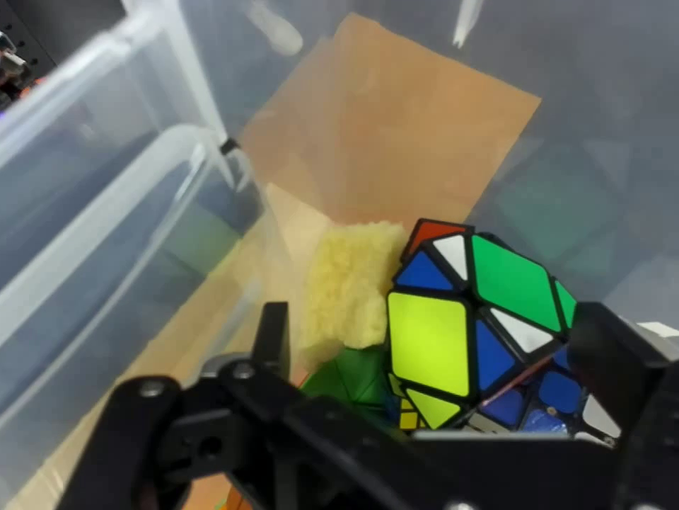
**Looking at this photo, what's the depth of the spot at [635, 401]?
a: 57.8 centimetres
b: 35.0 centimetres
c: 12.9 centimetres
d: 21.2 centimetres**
c

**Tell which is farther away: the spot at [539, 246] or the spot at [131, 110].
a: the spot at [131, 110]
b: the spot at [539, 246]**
b

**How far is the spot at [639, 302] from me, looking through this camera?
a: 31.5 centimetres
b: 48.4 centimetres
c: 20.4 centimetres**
c

